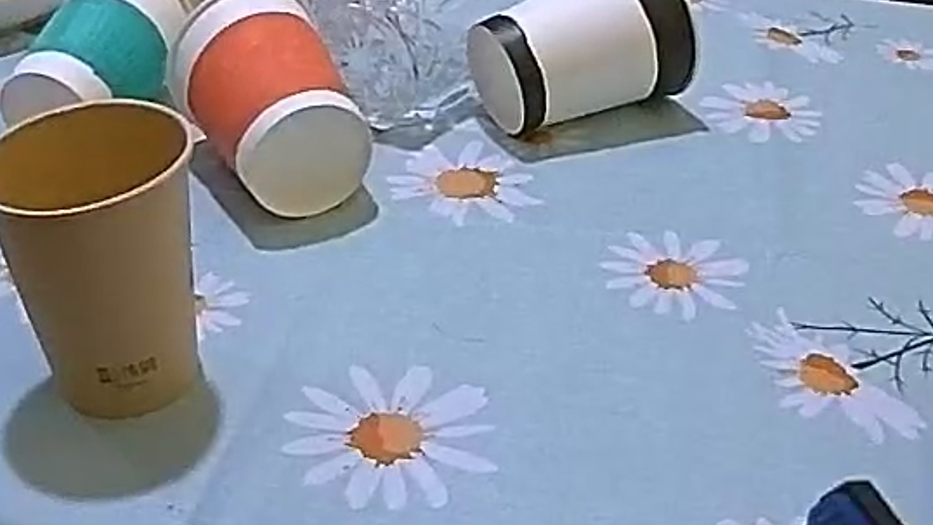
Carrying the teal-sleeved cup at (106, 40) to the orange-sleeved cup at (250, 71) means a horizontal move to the right in the frame.
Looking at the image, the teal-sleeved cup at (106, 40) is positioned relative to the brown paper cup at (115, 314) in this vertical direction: up.
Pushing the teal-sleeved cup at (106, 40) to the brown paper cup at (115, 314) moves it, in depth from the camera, closer
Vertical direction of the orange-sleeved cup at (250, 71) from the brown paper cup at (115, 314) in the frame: up
